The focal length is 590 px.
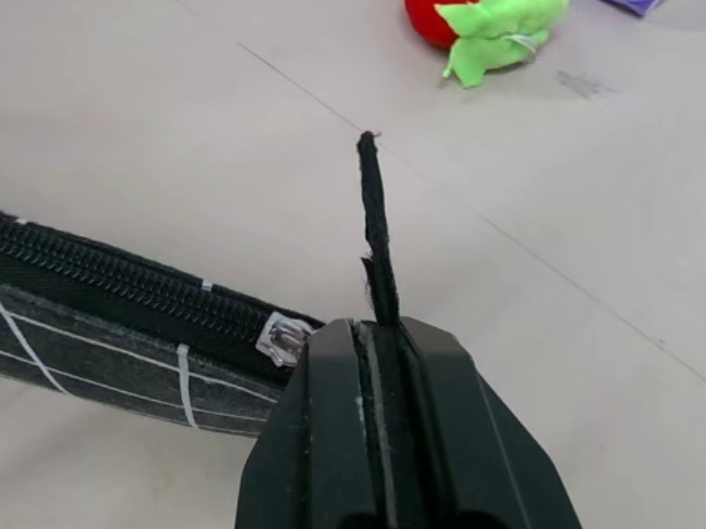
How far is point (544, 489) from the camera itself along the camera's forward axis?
6.2cm

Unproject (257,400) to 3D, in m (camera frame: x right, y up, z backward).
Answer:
(-0.019, -0.027, -0.117)

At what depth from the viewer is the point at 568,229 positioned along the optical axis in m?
0.316

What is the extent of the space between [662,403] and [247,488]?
0.260 metres

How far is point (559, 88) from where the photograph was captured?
38.2cm

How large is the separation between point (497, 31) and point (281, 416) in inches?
12.92

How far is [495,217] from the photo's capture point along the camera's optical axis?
308 mm

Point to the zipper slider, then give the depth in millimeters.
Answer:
(281,341), 108 millimeters

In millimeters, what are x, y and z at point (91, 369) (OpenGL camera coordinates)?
(-62, -25, -135)

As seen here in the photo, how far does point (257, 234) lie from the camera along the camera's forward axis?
10.39 inches

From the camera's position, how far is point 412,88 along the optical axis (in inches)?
13.69

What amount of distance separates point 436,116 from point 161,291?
258 millimetres

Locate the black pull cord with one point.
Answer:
(373, 226)

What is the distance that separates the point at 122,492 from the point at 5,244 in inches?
4.52

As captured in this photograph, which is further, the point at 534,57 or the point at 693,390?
the point at 534,57

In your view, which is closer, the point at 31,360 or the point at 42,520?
the point at 31,360

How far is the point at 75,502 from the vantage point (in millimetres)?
186

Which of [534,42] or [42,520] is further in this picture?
[534,42]

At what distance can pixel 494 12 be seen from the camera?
1.113ft
